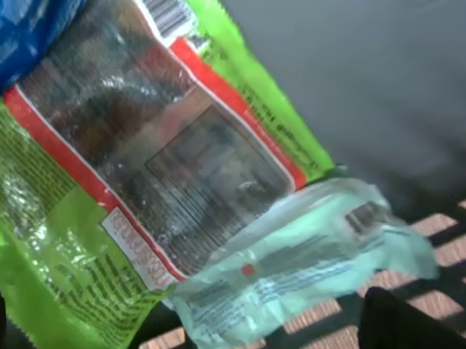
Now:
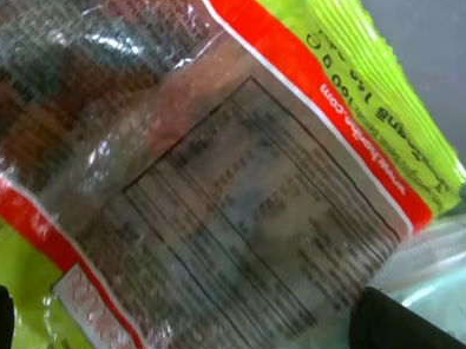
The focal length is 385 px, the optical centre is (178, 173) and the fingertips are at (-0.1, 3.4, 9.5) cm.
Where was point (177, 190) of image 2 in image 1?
[173, 163]
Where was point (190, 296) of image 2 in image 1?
[181, 217]
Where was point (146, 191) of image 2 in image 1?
[157, 164]
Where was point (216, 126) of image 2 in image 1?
[194, 131]
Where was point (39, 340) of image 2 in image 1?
[90, 256]
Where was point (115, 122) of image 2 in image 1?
[140, 128]
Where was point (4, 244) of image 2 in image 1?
[76, 194]
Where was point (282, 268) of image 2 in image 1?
[230, 201]
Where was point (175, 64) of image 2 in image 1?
[172, 99]
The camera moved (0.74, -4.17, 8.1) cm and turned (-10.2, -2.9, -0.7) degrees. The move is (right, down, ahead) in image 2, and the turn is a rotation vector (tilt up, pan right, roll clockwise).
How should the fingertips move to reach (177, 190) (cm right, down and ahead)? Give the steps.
Same point in image 1: (173, 163)
Lens distortion: small
With the camera's turn undone = (173, 163) rotated by (10.2, 2.9, 0.7) degrees = (193, 93)
Disparity in y = 93 - 190 = -97 px
Pixels from centre = 93 - 173 = -80 px
Depth = (focal length × move down - pixels from centre × move ahead) / disparity = (385 × (-4.17) - (-80) × 8.1) / (-97) = (-1605.45 - (-648)) / (-97) = -957.45 / (-97) = 9.9 cm
Right of the camera = (x - centre x) × depth / focal length = (177 - 178) × 9.9 / 385 = 0.0 cm
Down from the camera = (y - centre y) × depth / focal length = (190 - 173) × 9.9 / 385 = 0.4 cm
From the fingertips = (right, down, depth) - fingertips = (0.0, 0.4, 9.9) - (-0.1, 3.4, 9.5) = (0.1, -3.0, 0.4) cm
Is that point where the fingertips would close? no
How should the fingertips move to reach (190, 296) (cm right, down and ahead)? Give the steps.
Same point in image 1: (181, 217)
Lens distortion: small
With the camera's turn undone = (181, 217) rotated by (10.2, 2.9, 0.7) degrees = (200, 148)
Disparity in y = 148 - 296 = -148 px
Pixels from centre = 148 - 173 = -25 px
Depth = (focal length × move down - pixels from centre × move ahead) / disparity = (385 × (-4.17) - (-25) × 8.1) / (-148) = (-1605.45 - (-202.5)) / (-148) = -1402.95 / (-148) = 9.5 cm
Right of the camera = (x - centre x) × depth / focal length = (190 - 178) × 9.5 / 385 = 0.3 cm
Down from the camera = (y - centre y) × depth / focal length = (296 - 173) × 9.5 / 385 = 3.0 cm
From the fingertips = (right, down, depth) - fingertips = (0.3, 3.0, 9.5) - (-0.1, 3.4, 9.5) = (0.4, -0.4, 0.0) cm
Is that point where the fingertips would close? yes
